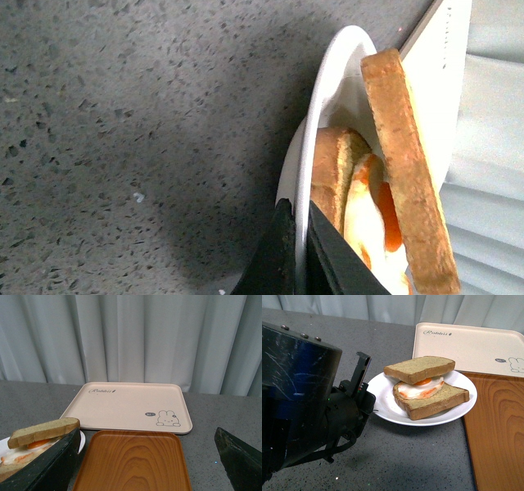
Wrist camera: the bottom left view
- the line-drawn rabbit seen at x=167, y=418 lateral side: Right.
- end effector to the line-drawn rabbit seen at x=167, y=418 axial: 0.309 m.
